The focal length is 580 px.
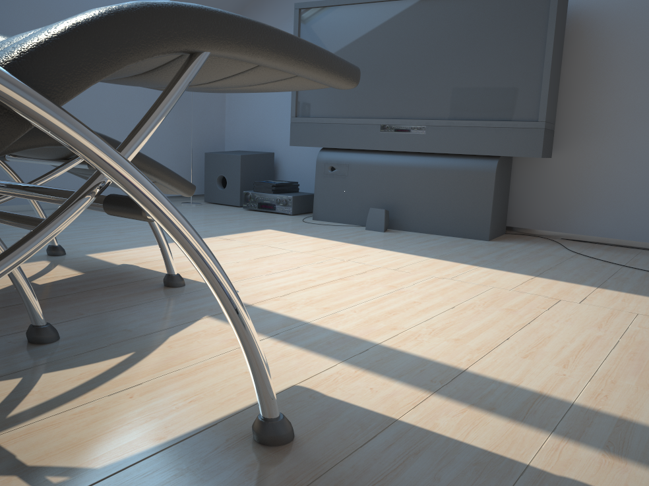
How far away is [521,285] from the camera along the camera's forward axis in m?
2.32

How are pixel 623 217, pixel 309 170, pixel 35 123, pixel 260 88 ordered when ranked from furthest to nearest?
pixel 309 170, pixel 623 217, pixel 260 88, pixel 35 123

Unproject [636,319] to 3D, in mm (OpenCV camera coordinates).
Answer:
(1017, 248, 1908)

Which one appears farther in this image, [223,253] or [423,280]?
[223,253]

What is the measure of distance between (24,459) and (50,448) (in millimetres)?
45

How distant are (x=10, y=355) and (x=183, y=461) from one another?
656mm

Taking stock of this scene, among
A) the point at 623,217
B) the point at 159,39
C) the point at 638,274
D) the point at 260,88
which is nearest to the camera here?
the point at 159,39

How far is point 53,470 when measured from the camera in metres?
0.91

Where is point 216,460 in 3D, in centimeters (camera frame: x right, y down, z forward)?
(-18, 36, 96)

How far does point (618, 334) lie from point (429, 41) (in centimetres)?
232

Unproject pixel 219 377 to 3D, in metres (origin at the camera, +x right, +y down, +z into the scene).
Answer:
(-0.23, 0.30, 1.29)

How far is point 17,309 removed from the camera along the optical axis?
1.71m

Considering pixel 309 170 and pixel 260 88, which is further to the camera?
pixel 309 170

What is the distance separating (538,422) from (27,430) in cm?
95

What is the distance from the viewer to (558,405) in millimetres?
1223

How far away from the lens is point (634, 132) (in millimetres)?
3330

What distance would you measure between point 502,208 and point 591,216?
1.70ft

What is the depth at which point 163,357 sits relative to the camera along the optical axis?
4.56 feet

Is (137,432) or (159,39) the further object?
(137,432)

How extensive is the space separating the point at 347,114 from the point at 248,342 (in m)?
3.09

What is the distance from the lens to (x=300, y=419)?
1.11 m

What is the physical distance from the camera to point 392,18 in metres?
3.60

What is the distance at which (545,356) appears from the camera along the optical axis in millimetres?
1517
